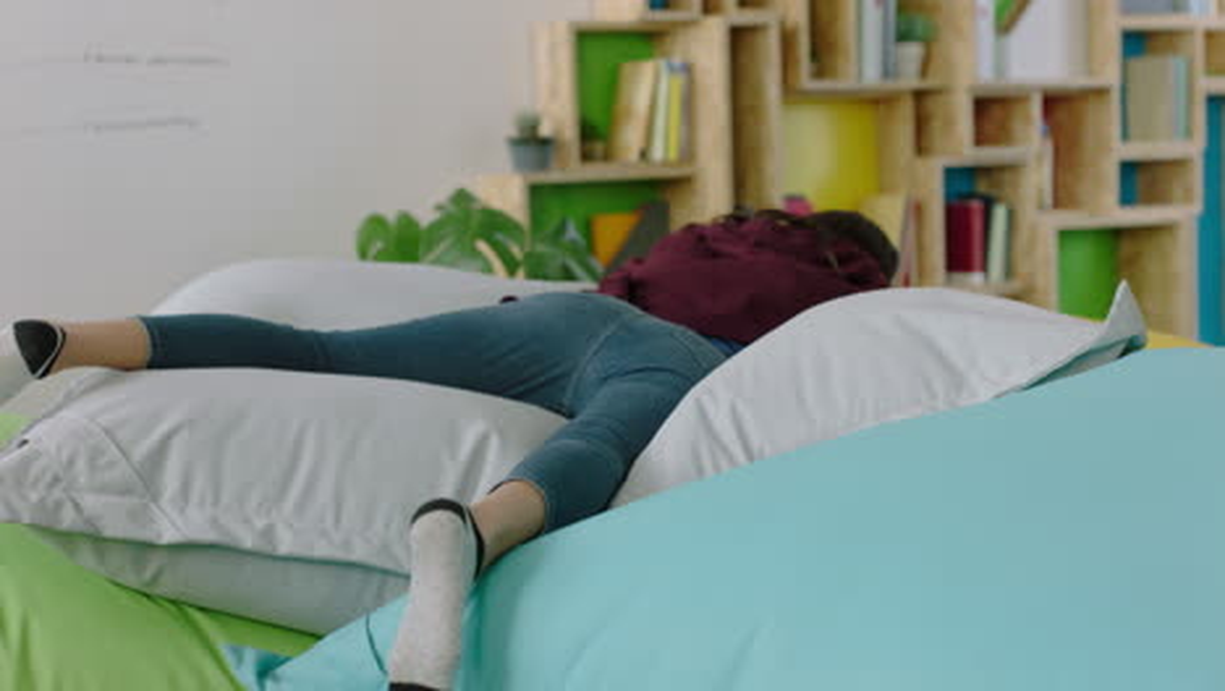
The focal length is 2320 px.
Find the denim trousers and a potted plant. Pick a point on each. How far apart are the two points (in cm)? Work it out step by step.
Denim trousers: pixel (501, 362), depth ≈ 338.5 cm
Potted plant: pixel (477, 242), depth ≈ 506.4 cm
Difference in the image plane ≈ 28.3 cm
Depth difference = 506.4 - 338.5 = 167.9 cm
Distance = √(difference in the image plane² + depth difference²) = √(28.3² + 167.9²) = 170.3 cm
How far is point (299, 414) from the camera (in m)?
2.953
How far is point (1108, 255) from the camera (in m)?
6.420
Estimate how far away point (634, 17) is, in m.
5.324
